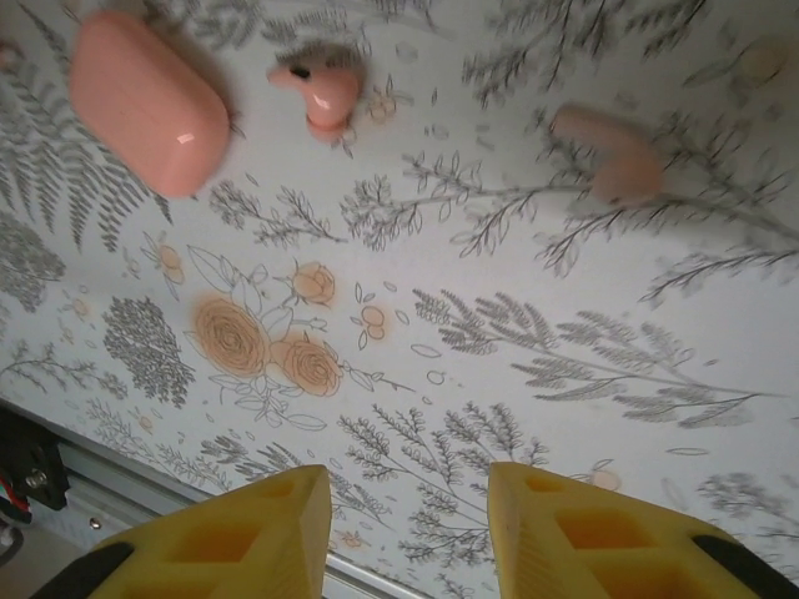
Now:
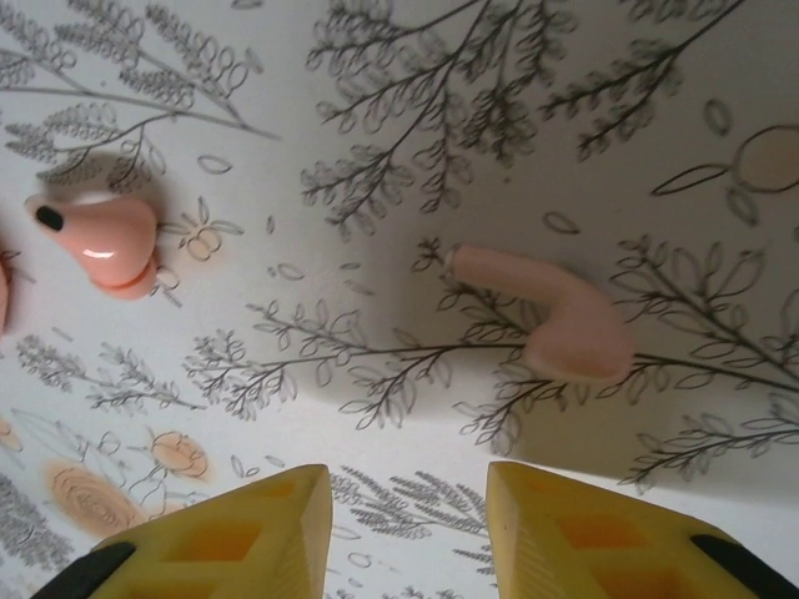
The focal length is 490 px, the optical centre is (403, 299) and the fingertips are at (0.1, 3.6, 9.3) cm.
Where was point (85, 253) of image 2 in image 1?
[314, 98]
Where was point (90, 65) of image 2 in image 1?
out of view
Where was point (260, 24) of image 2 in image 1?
out of view
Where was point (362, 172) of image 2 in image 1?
[504, 61]
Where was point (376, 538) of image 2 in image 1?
[453, 355]
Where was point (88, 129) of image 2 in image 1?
[324, 25]
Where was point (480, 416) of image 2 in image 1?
[550, 245]
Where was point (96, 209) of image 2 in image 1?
[327, 73]
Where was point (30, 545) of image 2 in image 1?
[157, 376]
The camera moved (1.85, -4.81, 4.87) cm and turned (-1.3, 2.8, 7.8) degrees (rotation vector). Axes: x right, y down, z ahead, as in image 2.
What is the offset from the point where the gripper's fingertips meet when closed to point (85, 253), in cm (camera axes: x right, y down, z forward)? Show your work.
In image 1: (314, 98)
Lens distortion: small
With the camera's turn undone = (314, 98) rotated by (1.3, -2.8, -7.8) degrees = (260, 98)
Parallax in x = 260 - 85 = 175 px
Pixels from centre = 260 - 403 = -143 px
Depth = (focal length · move right - pixels from centre · move ahead) / parallax = (490 · 1.85 - (-143) · 4.87) / 175 = (906.5 - (-696.41)) / 175 = 1602.91 / 175 = 9.2 cm
Right of the camera = (x - centre x) · depth / focal length = (85 - 403) · 9.2 / 490 = -6.0 cm
Down from the camera = (y - centre y) · depth / focal length = (253 - 299) · 9.2 / 490 = -0.9 cm
From the fingertips = (right, down, depth) - fingertips = (-6.0, -0.9, 9.2) - (0.1, 3.6, 9.3) = (-6.1, -4.5, -0.1) cm
If I closed now, would that point be between the fingertips? no
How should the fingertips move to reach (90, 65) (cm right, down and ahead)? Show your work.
In image 1: out of view, so can't triangulate
Estimated depth ≈ 8.6 cm
Right of the camera ≈ -5.6 cm
Down from the camera ≈ -4.2 cm
From the fingertips = (right, down, depth) - fingertips = (-5.6, -4.2, 8.6) - (0.1, 3.6, 9.3) = (-5.7, -7.8, -0.7) cm
If I closed now, would that point be between the fingertips? no
